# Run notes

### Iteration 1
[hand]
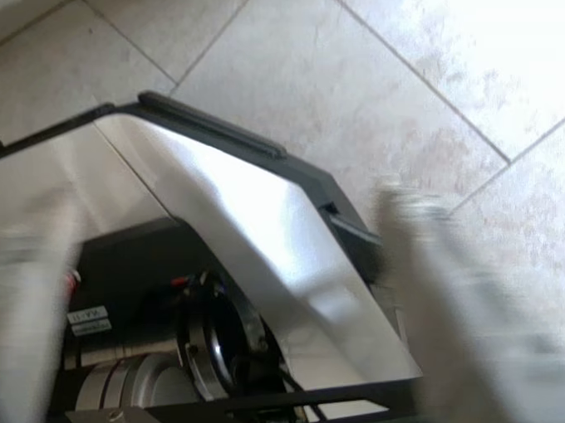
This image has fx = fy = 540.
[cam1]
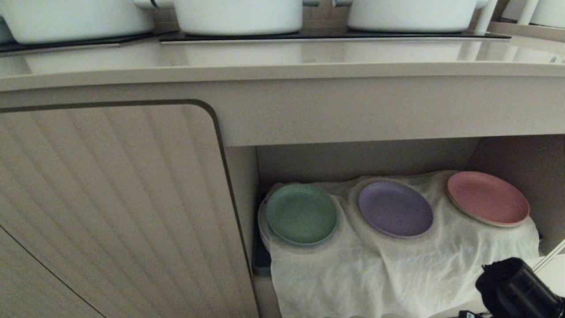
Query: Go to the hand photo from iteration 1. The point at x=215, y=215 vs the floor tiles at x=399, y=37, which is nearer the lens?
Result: The point at x=215, y=215

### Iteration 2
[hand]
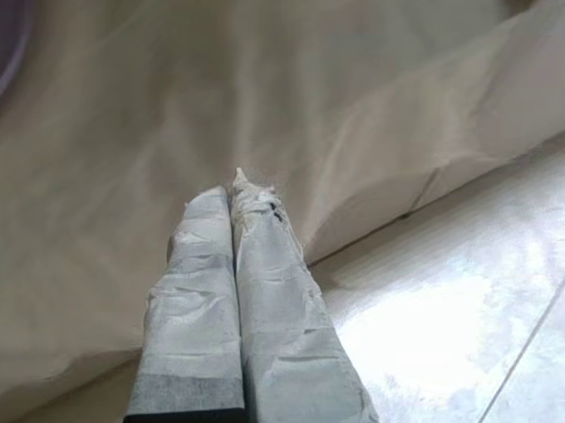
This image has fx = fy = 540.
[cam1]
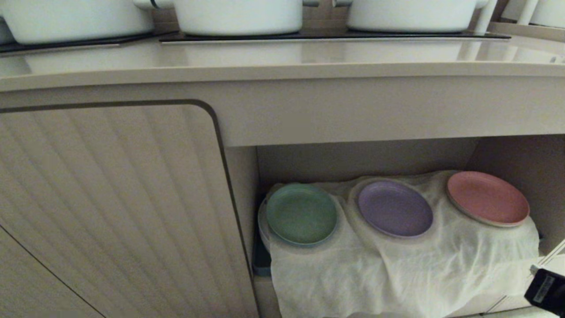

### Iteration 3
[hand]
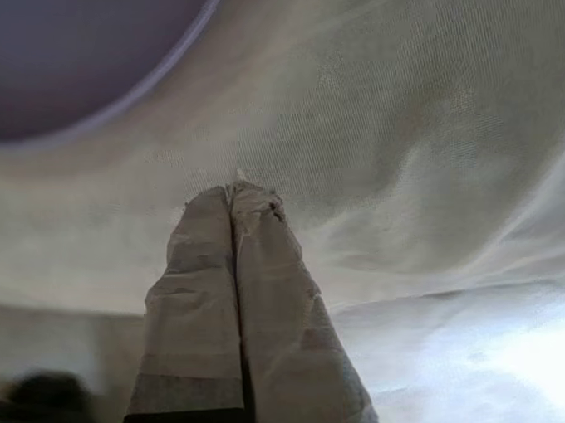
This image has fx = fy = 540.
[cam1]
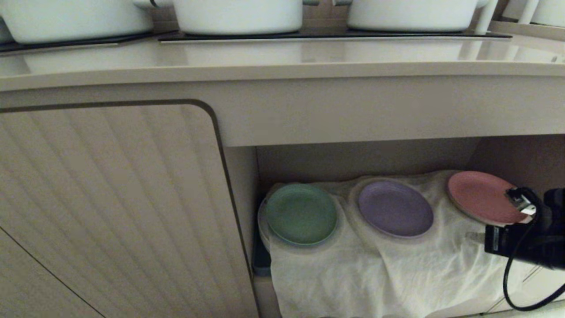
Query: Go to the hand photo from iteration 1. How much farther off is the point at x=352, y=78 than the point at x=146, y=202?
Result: 0.207 m
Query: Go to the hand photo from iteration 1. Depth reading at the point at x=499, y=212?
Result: 0.657 m
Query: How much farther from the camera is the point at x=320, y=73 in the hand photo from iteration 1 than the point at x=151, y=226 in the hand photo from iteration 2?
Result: 0.274 m
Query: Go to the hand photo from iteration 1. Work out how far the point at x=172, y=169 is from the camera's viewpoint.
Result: 0.401 m
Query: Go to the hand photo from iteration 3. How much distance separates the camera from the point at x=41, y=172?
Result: 0.203 m
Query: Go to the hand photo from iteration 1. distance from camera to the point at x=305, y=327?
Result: 0.442 m
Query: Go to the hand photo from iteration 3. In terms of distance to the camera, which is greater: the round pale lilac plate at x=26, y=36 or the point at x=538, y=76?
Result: The round pale lilac plate at x=26, y=36
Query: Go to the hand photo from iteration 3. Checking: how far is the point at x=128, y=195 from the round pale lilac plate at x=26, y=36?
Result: 0.085 m
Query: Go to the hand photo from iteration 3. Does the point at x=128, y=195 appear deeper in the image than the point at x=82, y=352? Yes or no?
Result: No
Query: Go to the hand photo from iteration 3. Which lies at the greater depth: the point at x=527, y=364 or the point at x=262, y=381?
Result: The point at x=527, y=364
